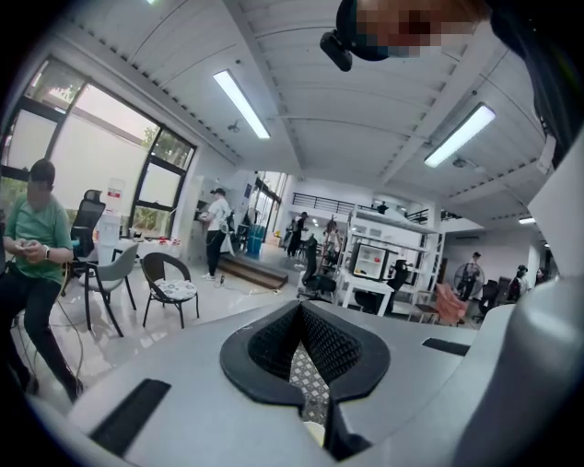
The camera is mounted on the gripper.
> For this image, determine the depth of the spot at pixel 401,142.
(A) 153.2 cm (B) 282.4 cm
(A)
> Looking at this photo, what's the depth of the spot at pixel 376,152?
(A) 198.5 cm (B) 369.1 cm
(A)
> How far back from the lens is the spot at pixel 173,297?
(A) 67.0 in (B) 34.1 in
(B)
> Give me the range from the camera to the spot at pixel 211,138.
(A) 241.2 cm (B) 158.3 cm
(A)
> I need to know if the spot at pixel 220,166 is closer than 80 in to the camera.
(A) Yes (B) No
(B)
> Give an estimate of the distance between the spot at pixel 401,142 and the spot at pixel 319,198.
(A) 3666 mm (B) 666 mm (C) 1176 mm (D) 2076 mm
(A)
